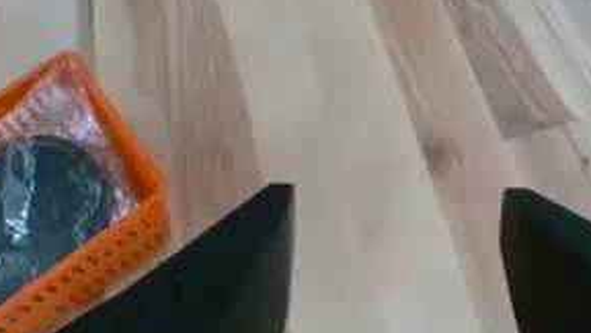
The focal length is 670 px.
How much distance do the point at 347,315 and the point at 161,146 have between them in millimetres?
148

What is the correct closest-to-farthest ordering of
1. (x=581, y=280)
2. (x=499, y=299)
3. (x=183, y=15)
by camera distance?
(x=581, y=280) < (x=499, y=299) < (x=183, y=15)

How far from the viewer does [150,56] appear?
427 millimetres

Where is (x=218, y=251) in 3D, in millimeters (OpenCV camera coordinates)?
(-9, 10, 81)

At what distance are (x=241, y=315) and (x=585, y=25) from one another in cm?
36.3

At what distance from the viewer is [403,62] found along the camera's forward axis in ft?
1.275

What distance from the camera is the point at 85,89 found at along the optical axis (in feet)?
1.160

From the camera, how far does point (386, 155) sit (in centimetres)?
36.3

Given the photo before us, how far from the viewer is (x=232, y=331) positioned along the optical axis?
0.070 meters

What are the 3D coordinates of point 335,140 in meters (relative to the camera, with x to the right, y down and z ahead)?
(0.023, -0.015, 0.373)

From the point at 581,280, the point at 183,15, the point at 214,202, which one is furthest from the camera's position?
the point at 183,15

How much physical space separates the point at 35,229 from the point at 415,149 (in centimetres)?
19.6

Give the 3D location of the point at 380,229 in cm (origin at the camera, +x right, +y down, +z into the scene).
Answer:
(4.4, 3.1, 34.4)

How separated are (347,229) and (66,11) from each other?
25.8 centimetres

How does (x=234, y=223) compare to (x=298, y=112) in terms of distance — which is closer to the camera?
(x=234, y=223)

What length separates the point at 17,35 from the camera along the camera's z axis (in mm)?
458

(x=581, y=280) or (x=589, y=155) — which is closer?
(x=581, y=280)

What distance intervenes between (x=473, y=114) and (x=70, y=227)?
21.7cm

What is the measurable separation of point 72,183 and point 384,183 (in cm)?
15.8

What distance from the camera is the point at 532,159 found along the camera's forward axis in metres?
0.345

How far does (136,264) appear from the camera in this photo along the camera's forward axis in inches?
13.87

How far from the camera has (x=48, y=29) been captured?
1.497ft

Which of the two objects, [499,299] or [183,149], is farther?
[183,149]
